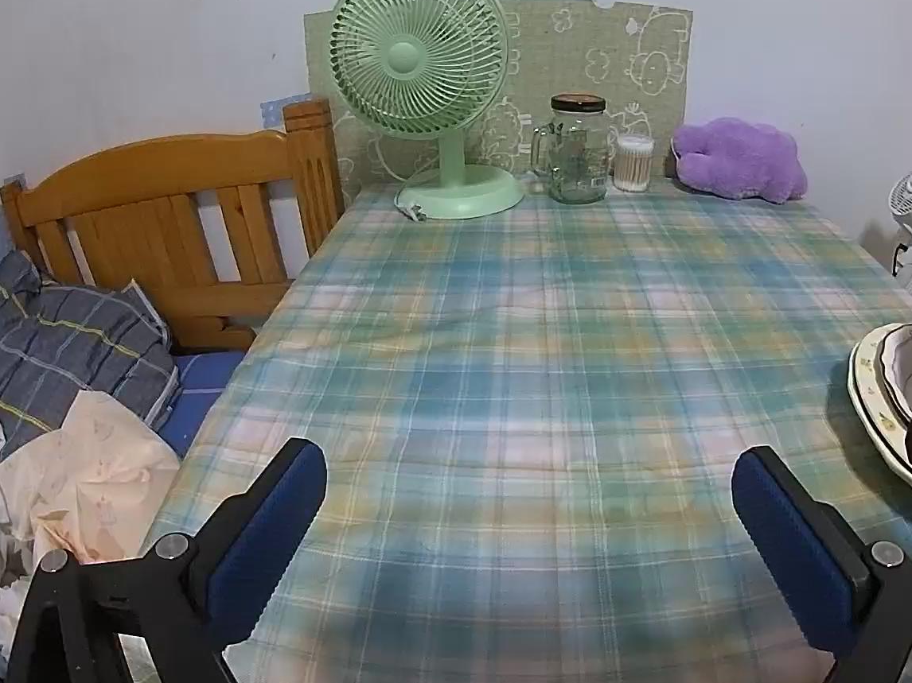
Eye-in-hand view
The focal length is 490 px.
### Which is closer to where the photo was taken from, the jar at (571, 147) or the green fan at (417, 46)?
Pretty sure it's the green fan.

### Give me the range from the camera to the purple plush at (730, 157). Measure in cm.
About 67.0 centimetres from the camera.

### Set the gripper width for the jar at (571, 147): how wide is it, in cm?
The jar at (571, 147): about 10.4 centimetres.

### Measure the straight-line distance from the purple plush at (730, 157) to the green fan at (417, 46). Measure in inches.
Straight line: 18.8 inches.

